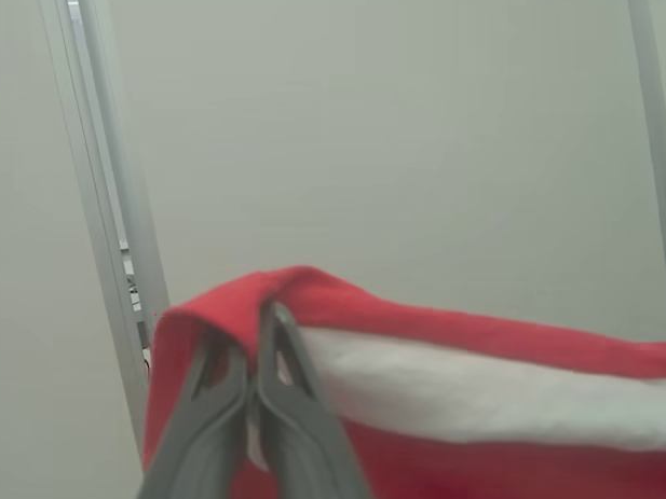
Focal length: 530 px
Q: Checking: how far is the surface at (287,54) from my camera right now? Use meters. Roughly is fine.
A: ~0.75 meters
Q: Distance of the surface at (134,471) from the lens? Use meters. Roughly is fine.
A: ~0.61 meters
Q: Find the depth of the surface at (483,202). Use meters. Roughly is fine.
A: ~0.92 meters
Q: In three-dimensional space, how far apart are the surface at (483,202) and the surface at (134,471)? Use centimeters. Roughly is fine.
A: ~68 centimeters
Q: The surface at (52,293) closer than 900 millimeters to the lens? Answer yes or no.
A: Yes
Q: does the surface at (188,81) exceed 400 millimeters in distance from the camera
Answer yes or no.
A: Yes
